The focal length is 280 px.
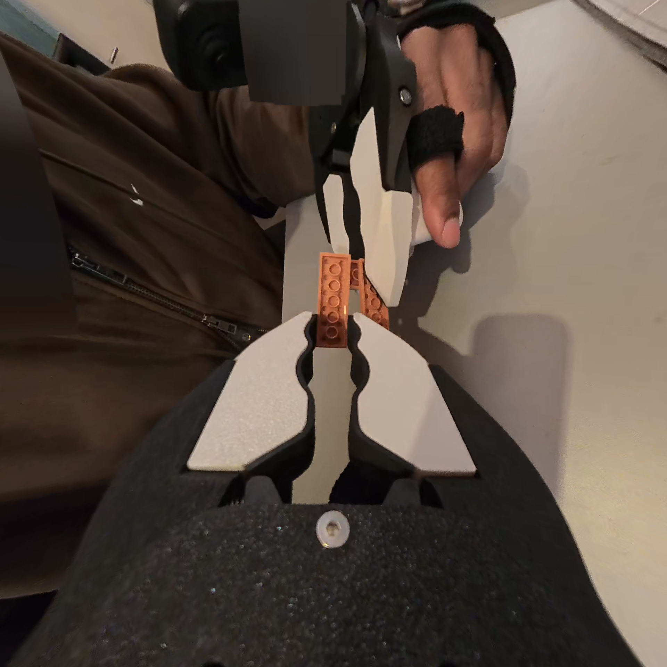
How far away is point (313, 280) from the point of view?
0.963ft

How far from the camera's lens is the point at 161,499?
5.7 cm

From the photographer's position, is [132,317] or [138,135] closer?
[132,317]

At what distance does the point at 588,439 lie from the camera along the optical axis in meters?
0.144

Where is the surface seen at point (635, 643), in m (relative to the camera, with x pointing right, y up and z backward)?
(0.130, -0.134, -0.120)

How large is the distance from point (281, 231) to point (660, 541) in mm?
412

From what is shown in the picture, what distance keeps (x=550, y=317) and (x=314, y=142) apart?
183mm

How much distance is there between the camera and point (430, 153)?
0.431ft

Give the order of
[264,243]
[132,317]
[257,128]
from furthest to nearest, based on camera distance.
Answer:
[264,243] → [257,128] → [132,317]

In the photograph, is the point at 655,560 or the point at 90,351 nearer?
the point at 655,560

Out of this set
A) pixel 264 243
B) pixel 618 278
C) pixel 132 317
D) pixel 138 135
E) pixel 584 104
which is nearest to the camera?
pixel 618 278

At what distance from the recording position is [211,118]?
304mm

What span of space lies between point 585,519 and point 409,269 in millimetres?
181

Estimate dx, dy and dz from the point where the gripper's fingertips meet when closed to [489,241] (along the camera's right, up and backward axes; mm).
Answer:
(109, 56, -51)

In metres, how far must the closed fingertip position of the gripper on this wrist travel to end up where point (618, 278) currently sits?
0.155

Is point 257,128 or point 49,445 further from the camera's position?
point 257,128

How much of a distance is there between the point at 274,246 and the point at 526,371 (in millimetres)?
305

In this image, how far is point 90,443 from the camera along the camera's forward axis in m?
0.199

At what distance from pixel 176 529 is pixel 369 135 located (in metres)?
0.161

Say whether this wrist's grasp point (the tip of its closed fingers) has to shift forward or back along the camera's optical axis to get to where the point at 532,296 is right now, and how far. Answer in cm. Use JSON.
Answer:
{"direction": "forward", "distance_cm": 2.9}

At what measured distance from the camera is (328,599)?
0.042m

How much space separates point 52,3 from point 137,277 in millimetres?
3091

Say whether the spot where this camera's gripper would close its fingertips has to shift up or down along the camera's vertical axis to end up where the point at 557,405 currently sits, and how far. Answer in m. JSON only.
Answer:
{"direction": "down", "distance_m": 0.048}

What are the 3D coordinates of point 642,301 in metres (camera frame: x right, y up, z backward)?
(0.158, 0.016, -0.143)

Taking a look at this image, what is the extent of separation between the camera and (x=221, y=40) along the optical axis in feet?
0.424

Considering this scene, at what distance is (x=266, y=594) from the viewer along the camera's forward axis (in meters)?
0.042

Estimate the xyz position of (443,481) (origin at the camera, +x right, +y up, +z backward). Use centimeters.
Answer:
(2.5, -3.3, -6.2)
